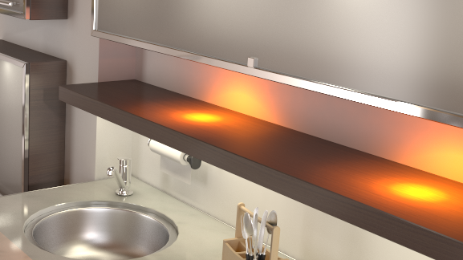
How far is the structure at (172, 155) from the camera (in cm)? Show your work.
Edges: (148, 144), (200, 166)
True span ≈ 17.8 cm
Span in the image = √((200 − 148)² + (166 − 144)²) = 56 px
Focal length ≈ 710 px
Distance = focal length × true span ÷ span in the image = 710 × 17.8 ÷ 56 = 225.7 cm
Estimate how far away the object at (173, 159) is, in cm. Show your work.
Edges: (149, 139), (190, 184)
True span ≈ 19.3 cm
Span in the image = √((190 − 149)² + (184 − 139)²) = 61 px
Distance = focal length × true span ÷ span in the image = 710 × 19.3 ÷ 61 = 224.6 cm
